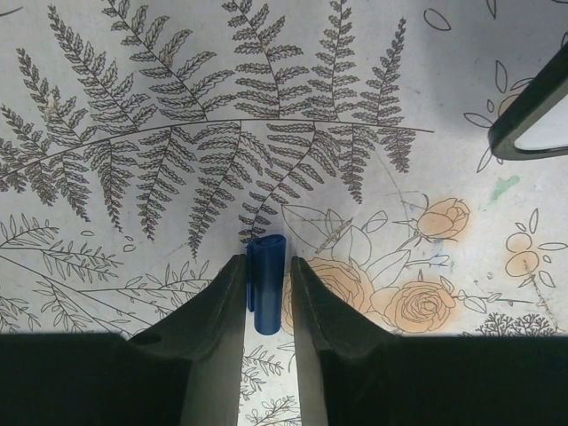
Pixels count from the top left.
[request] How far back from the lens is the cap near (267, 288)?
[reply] Approximately 14.7 cm.
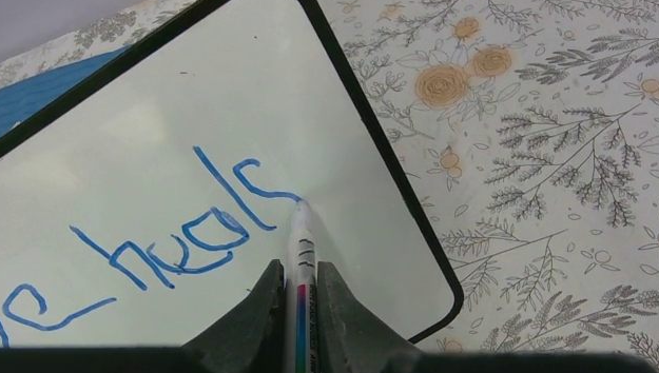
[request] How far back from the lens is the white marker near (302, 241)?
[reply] Approximately 16.4 cm.
